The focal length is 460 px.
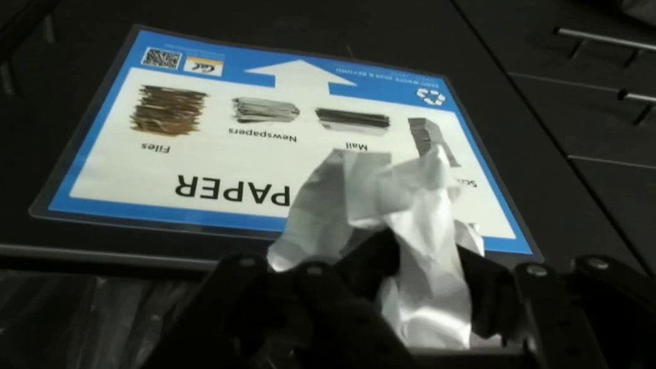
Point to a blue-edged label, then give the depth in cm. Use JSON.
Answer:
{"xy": [212, 156], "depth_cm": 29.2}

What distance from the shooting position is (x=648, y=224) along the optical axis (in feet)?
1.117

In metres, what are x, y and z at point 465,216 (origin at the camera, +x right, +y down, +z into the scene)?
(0.089, 0.021, 0.303)

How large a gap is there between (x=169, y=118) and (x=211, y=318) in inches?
9.34

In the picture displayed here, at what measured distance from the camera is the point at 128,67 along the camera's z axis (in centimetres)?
34.8

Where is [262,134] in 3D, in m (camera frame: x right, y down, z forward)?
(-0.046, -0.035, 0.321)

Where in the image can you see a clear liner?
(54, 330)

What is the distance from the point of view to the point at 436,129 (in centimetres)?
37.6

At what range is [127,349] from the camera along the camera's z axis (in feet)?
1.653

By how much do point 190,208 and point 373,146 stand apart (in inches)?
5.62

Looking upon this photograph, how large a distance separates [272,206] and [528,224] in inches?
6.72

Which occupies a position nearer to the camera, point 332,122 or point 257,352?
point 257,352

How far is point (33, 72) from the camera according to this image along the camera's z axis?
31.7 centimetres

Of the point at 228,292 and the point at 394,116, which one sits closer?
the point at 228,292

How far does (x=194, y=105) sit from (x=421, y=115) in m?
0.183

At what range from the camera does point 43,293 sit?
0.335 m

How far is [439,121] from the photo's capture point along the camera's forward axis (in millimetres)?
387

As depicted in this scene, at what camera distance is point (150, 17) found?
1.368ft

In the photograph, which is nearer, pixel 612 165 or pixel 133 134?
pixel 133 134
